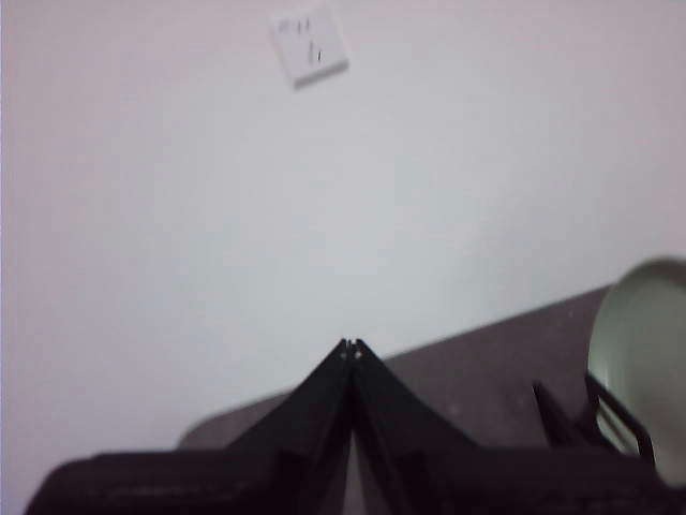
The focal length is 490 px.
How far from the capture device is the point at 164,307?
2.640 ft

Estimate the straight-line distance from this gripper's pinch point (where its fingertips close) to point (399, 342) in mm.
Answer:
713

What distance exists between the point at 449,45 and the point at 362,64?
5.20 inches

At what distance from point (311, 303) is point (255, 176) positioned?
0.738ft

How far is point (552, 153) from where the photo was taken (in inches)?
30.12

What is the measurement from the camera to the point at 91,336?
0.813 m

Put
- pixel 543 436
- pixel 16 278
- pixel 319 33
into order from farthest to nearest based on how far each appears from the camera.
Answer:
pixel 16 278 → pixel 319 33 → pixel 543 436

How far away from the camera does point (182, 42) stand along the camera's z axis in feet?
2.371

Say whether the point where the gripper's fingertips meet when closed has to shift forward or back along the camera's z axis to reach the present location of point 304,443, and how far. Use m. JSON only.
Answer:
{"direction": "back", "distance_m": 0.053}

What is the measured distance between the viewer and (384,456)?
0.266 ft

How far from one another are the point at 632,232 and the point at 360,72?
0.506 metres

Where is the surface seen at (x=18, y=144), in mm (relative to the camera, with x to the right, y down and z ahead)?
(-508, -174, 746)

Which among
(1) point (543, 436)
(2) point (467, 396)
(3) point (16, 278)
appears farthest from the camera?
(3) point (16, 278)

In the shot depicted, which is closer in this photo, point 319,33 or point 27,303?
point 319,33

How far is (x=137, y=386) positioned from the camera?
2.741ft

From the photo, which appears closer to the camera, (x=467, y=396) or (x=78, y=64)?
(x=467, y=396)

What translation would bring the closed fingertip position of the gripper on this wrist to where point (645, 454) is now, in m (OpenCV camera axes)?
(0.252, 0.141, 0.284)

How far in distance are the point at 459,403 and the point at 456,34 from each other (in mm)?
532

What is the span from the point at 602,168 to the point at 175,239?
0.687m

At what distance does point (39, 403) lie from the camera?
2.759ft

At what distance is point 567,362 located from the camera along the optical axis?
65.7 cm

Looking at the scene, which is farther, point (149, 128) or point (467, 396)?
point (149, 128)

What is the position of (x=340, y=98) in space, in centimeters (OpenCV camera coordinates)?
(-1.6, -24.3, 74.1)

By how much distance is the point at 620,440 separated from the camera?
470 millimetres

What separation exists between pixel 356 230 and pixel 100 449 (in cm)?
59.6

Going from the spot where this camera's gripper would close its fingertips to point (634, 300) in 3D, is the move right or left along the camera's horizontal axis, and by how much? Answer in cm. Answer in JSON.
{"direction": "right", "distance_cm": 27.8}

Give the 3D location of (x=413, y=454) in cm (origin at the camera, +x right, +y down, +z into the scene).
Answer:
(0.9, 2.8, 7.1)
